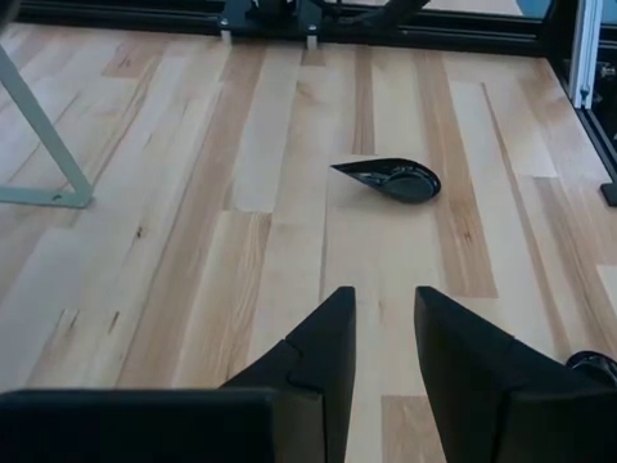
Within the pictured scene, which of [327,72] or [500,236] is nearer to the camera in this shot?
[500,236]

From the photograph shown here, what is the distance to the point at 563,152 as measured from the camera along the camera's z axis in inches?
15.81

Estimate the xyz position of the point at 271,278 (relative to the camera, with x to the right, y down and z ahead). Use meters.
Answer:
(-0.026, 0.035, 0.314)

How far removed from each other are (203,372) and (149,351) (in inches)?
1.55

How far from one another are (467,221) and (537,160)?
0.402 feet

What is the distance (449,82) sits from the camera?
0.48 metres

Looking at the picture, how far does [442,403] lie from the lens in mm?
82

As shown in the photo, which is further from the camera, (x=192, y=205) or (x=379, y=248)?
(x=192, y=205)

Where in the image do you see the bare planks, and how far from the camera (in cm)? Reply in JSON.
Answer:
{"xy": [377, 238], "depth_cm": 33.6}

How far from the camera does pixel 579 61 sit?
1.487 feet

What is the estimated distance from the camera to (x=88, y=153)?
0.41 meters

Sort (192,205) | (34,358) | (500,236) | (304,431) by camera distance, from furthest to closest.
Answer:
(192,205), (500,236), (34,358), (304,431)

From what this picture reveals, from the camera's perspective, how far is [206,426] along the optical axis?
0.04 m

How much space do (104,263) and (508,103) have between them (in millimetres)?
436

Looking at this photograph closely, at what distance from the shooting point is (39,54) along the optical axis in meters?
0.52

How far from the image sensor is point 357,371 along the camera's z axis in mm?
268

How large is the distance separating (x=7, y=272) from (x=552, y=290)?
15.98 inches

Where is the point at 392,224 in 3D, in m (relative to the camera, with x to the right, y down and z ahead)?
(0.071, -0.006, 0.345)
